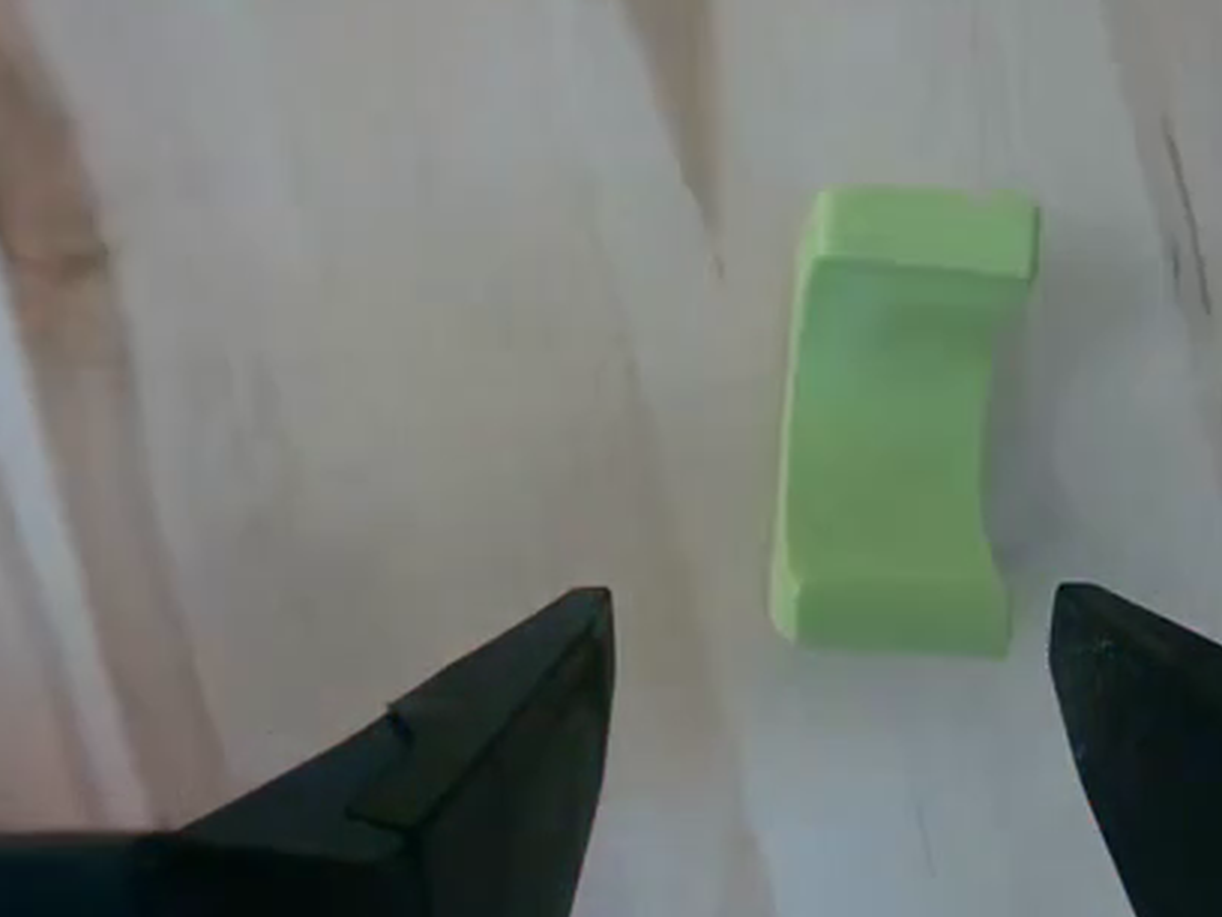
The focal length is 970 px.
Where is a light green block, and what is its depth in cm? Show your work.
Location: (920, 253)
Opposite edges: (886, 648), (921, 191)
Size in pixels = √((921 − 886)² + (648 − 191)²) = 458 px
Physical size ≈ 6.3 cm
Depth = focal length × physical size ÷ size in pixels = 970 × 6.3 ÷ 458 = 13.3 cm
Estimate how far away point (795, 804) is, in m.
0.158
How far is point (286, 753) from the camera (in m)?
0.151
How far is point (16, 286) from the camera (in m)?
0.145
